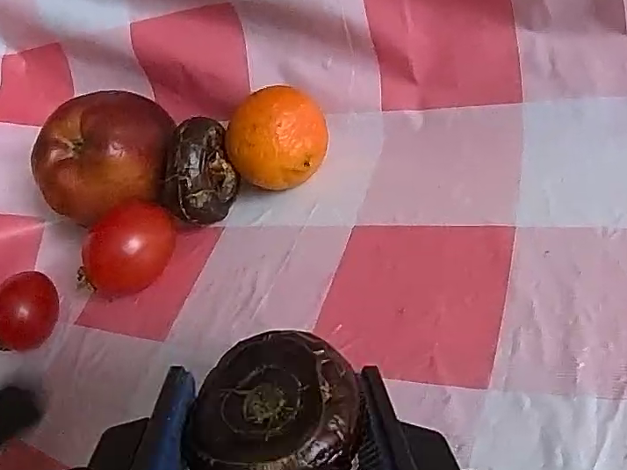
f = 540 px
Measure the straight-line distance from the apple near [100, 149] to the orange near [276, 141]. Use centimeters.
7.2 cm.
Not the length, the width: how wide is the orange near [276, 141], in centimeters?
3.9 cm.
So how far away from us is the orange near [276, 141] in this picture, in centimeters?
19.6 cm.
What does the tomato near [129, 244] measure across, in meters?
0.033 m.
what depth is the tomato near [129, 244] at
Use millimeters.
202 mm.
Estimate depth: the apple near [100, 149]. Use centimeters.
20.8 cm.
